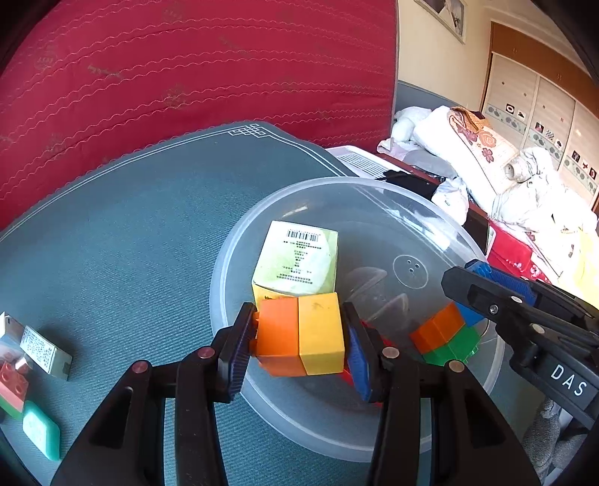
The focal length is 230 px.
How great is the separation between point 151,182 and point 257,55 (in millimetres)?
447

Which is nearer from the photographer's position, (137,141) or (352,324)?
(352,324)

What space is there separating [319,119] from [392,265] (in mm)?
647

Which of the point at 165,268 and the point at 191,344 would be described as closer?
the point at 191,344

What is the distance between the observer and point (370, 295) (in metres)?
0.166

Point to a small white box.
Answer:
[45,353]

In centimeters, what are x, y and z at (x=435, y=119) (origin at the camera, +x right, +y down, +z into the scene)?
(66.4, -62.0, 80.8)

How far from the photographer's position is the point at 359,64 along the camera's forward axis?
611mm

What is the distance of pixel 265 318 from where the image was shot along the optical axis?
3.99 inches

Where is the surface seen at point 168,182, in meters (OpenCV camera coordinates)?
(-0.169, -0.091, 0.263)

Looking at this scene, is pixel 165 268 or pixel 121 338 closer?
pixel 121 338

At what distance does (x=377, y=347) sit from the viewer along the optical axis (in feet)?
0.263

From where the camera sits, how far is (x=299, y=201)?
0.191 meters

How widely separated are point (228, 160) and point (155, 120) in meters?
0.273

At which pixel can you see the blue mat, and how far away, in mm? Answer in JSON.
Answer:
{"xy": [131, 232], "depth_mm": 198}

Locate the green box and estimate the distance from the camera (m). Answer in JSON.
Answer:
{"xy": [300, 258], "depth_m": 0.130}

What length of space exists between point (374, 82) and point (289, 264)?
37.61 inches

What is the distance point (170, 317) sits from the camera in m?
0.146

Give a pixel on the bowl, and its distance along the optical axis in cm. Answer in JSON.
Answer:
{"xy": [468, 239], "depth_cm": 17.1}

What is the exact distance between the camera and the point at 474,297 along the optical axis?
9.0cm

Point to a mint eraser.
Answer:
[41,432]

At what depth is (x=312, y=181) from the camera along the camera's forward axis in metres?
0.193
